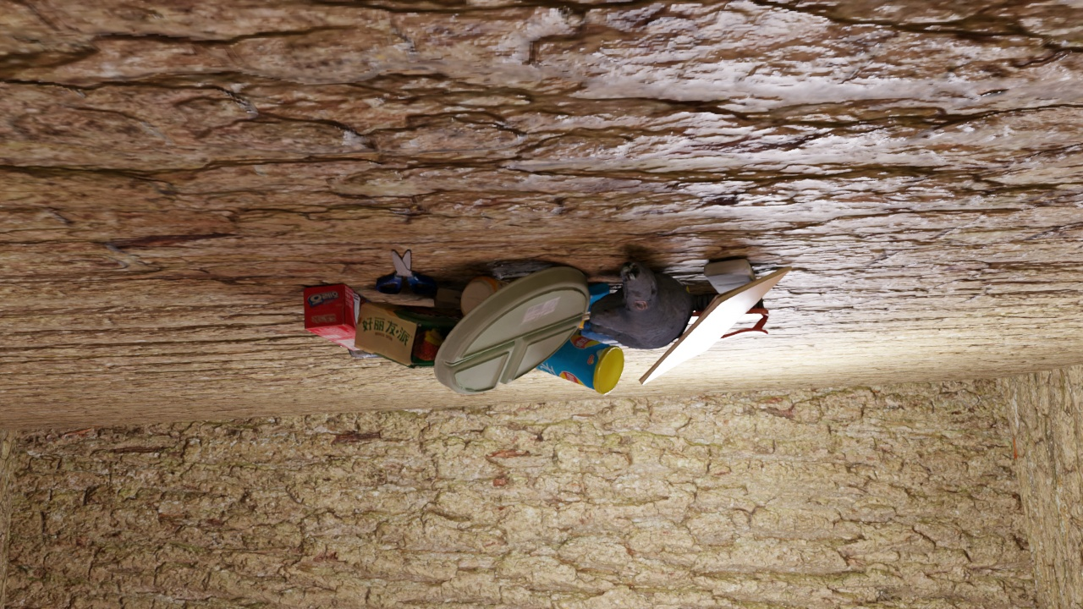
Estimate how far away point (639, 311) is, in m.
0.983
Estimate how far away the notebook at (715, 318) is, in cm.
104.4
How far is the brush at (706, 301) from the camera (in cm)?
117.3
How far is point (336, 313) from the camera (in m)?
1.036
